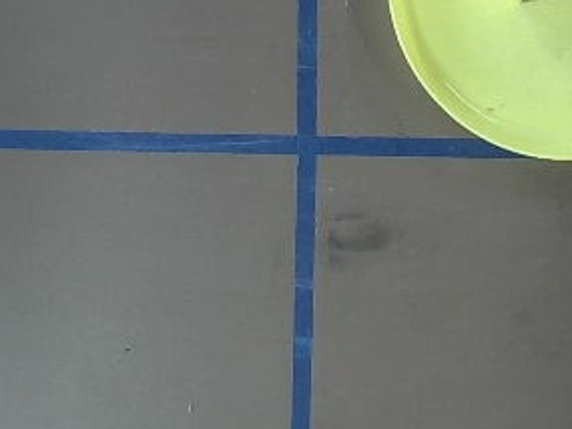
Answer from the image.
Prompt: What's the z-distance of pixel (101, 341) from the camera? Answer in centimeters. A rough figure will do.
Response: About 50 centimeters.

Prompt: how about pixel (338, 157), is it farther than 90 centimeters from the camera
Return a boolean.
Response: false

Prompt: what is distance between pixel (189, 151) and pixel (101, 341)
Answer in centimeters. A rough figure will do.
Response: It's about 11 centimeters.

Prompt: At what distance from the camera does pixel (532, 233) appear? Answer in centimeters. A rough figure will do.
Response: 49 centimeters or so.

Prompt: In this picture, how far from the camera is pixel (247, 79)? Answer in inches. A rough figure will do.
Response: Estimated at 19 inches.

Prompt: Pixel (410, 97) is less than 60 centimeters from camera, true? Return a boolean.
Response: true

